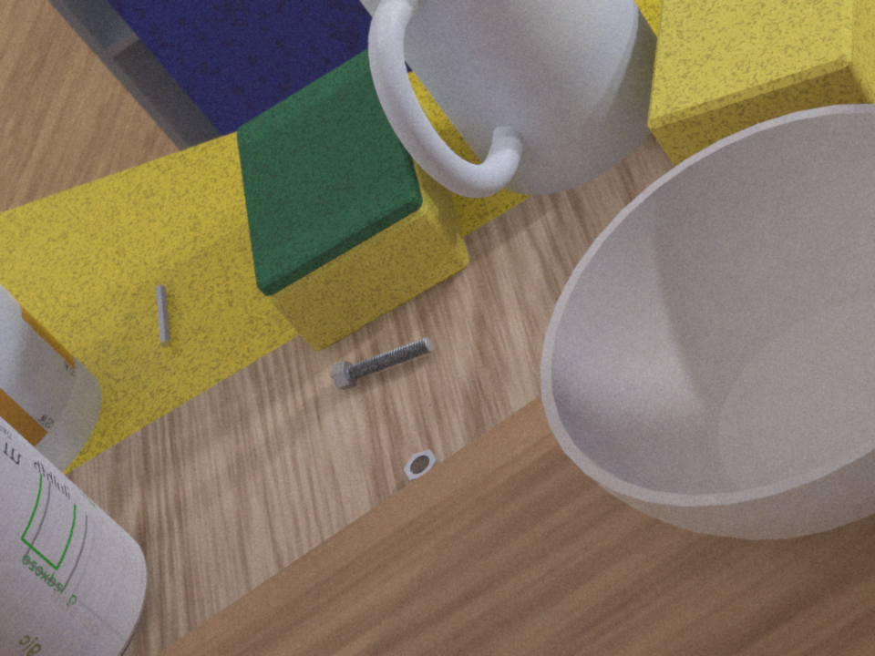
> Estimate the distance that separates the point at (694,508) and the sponge at (342,209). Round it.
About 22 cm.
> Which object lies further away from the lens, the point at (596,306) or the bolt at (352,373)?
The bolt at (352,373).
> Tell me which of the point at (694,508) and the point at (336,30) sits nearer to the lens.
The point at (694,508).
> Work out how far the point at (292,337) is from the camera's viewpoint. Round it.
About 66 cm.
> distance from the mug at (516,87) to the bolt at (352,373)? Round it.
About 10 cm.
> How far away does the mug at (516,87) sit from the point where this was shot? Round it.
About 61 cm.
> Depth-wise, the sponge at (342,209) or the point at (608,469): which comes first?
The point at (608,469).
